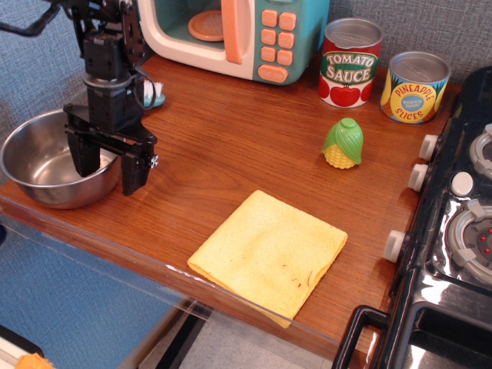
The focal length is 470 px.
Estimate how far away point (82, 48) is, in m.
0.384
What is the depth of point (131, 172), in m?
0.419
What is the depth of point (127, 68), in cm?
40.3
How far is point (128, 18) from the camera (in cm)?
36.1
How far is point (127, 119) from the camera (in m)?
0.422
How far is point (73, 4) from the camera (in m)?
0.327
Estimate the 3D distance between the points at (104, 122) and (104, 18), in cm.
9.1
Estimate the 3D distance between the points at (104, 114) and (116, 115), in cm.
1.0
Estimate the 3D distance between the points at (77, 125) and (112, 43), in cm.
10.3
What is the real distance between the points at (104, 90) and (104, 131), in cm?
4.3
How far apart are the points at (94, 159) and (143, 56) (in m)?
0.120
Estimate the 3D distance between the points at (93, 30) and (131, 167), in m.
0.119
